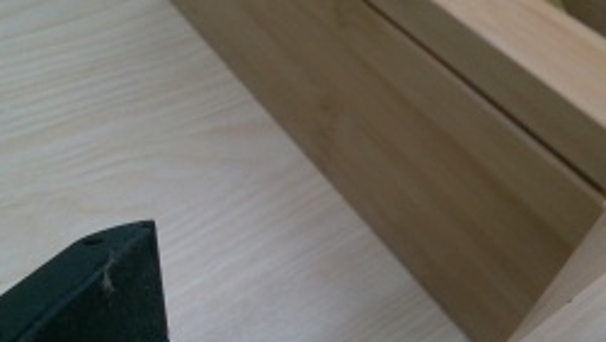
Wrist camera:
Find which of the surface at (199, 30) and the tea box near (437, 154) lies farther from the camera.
The surface at (199, 30) is further.

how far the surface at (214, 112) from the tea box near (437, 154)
Straight line: 11.1 cm.

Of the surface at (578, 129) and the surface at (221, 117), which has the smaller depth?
The closer one is the surface at (578, 129).

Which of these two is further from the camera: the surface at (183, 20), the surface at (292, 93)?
The farther one is the surface at (183, 20).

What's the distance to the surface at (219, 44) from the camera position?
About 23.7 cm.

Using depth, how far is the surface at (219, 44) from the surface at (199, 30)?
Straight line: 1.9 cm.

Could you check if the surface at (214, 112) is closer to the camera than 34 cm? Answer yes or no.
yes

